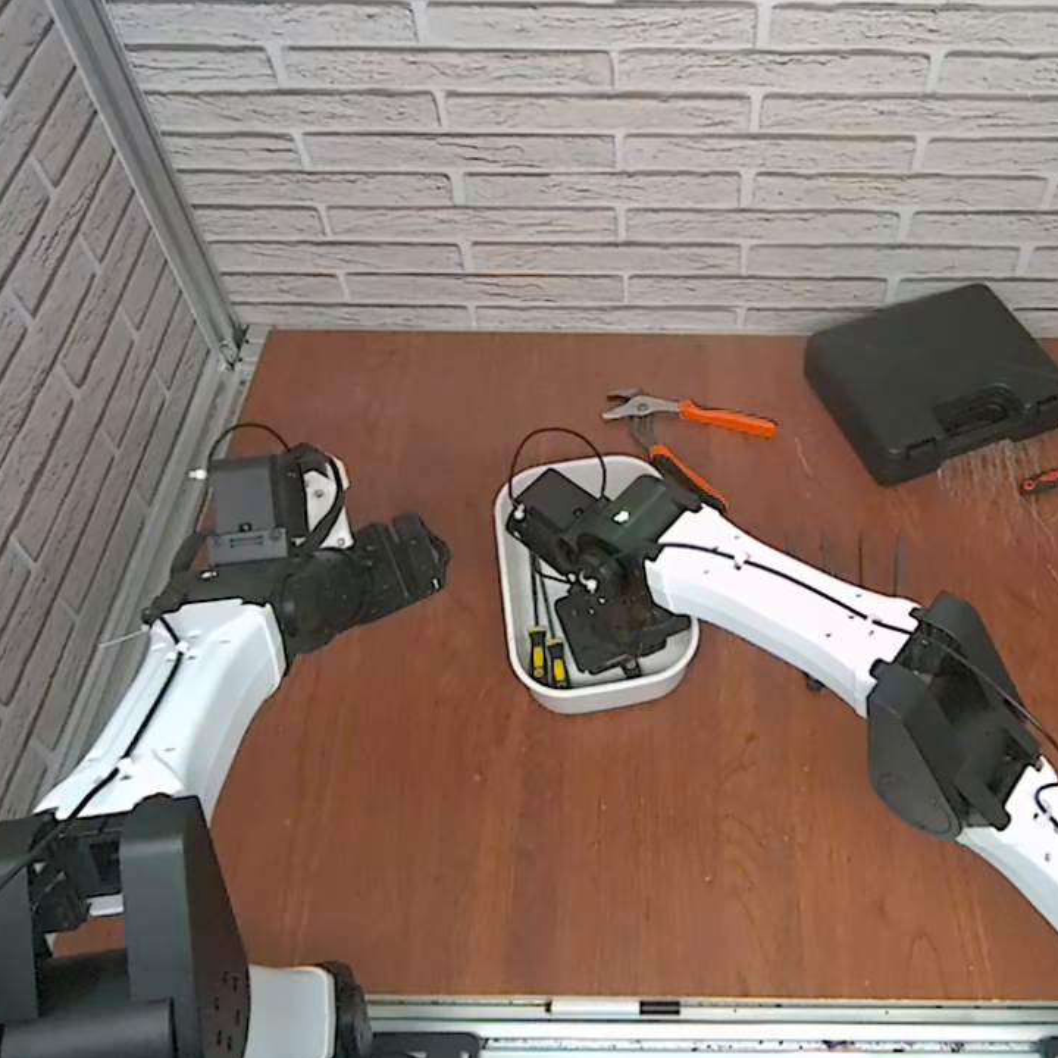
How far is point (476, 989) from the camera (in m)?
0.806
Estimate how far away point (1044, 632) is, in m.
0.992
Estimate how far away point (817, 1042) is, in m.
0.786
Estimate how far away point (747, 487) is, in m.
1.105
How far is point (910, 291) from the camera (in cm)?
121.8
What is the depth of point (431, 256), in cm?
118.5
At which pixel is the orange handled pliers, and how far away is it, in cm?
(639, 403), 116.1 cm
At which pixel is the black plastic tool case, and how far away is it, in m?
(973, 372), 1.148 m
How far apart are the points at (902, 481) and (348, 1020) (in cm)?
69.5
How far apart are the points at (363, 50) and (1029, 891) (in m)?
0.898
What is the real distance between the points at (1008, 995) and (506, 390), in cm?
75.6
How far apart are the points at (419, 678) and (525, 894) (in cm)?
21.9
